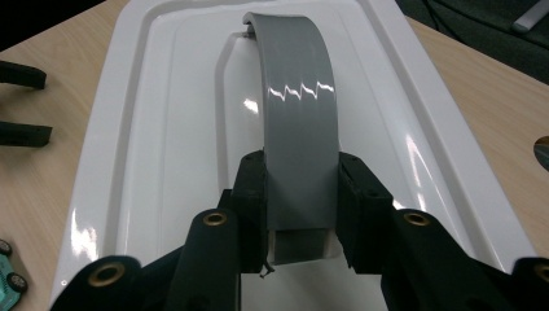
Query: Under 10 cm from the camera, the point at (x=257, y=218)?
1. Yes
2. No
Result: 1
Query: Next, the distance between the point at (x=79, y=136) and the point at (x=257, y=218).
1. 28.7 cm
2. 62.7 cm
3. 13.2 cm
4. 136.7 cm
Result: 1
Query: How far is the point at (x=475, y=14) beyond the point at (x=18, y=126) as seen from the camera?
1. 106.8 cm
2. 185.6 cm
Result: 1
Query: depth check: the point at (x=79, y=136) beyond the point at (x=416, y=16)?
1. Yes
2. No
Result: 2
